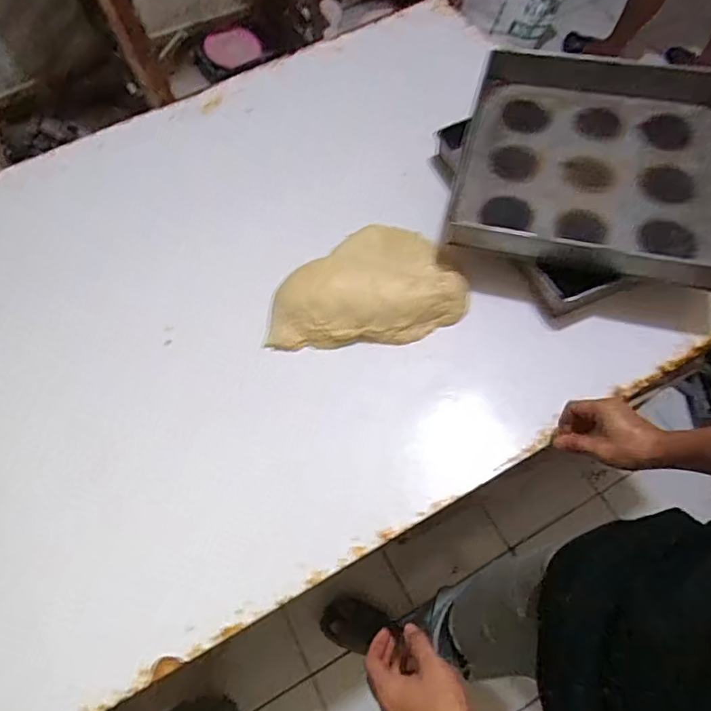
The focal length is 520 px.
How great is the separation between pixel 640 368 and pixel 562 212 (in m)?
0.282

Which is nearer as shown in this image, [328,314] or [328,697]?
[328,314]

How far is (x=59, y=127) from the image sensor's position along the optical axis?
1.939 metres

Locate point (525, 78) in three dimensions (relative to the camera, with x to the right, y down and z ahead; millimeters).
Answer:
(309, -505, 941)

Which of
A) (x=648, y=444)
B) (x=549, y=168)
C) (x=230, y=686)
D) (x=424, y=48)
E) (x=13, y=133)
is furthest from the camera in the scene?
(x=13, y=133)

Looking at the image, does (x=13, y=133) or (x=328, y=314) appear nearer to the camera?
(x=328, y=314)

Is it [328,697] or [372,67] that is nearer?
[372,67]

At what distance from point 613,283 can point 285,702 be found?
121.2cm

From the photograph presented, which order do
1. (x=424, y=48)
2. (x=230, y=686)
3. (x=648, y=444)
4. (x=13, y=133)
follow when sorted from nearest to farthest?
(x=648, y=444), (x=424, y=48), (x=230, y=686), (x=13, y=133)

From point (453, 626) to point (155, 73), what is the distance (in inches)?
68.17

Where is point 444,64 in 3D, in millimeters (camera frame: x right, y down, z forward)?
(187, -612, 1085)

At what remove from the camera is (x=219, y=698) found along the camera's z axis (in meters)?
1.277

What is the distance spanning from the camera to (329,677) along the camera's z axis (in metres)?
1.318

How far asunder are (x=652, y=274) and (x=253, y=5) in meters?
1.904

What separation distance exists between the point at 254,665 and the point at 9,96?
2244 mm

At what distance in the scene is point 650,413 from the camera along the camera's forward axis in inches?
60.75

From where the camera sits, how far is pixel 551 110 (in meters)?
0.949

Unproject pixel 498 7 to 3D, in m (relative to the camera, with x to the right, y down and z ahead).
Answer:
(0.545, -1.329, 1.968)

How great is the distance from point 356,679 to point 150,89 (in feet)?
5.994

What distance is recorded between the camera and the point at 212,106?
109.5 centimetres

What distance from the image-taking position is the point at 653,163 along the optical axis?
2.902 ft

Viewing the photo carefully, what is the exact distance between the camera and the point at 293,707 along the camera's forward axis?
129.0 centimetres

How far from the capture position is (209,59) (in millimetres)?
2096
